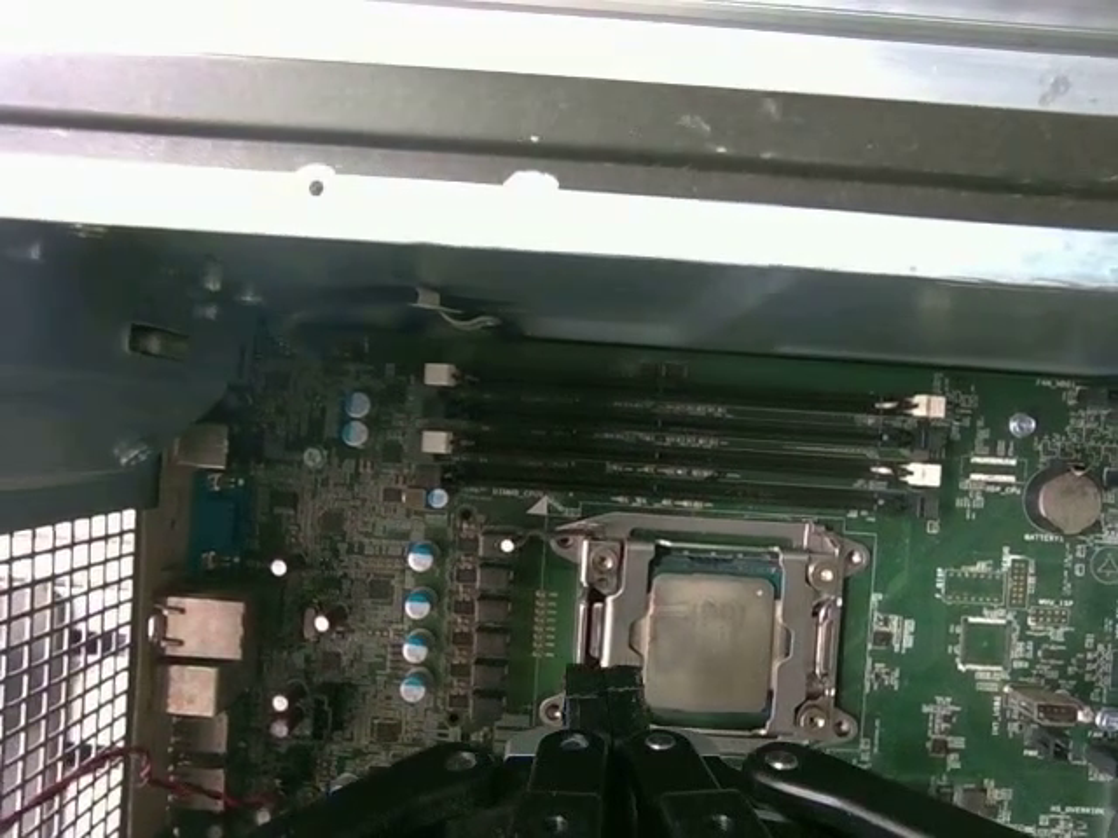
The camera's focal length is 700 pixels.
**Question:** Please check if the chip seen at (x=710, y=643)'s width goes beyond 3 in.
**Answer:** Nope.

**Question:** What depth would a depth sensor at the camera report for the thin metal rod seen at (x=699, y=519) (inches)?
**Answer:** 9 in.

